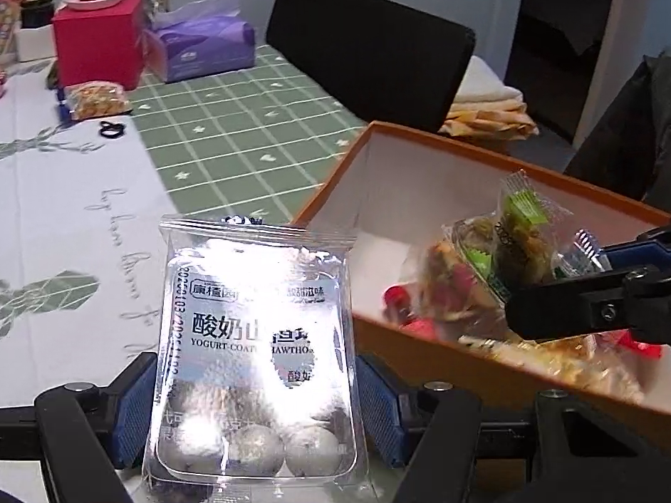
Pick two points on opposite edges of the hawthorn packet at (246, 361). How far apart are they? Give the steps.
True span ≈ 5.5 cm
Edges: (157, 361), (353, 363)
Span in the image = √((353 - 157)² + (363 - 361)²) = 196 px
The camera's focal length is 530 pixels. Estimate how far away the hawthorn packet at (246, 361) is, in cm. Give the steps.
Depth = focal length × true span / span in the image = 530 × 5.5 / 196 = 14.9 cm
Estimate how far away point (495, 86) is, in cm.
104.1
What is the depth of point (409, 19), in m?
0.72
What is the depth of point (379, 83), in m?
0.77
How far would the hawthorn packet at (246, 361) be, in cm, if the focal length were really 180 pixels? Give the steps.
Depth = focal length × true span / span in the image = 180 × 5.5 / 196 = 5.1 cm
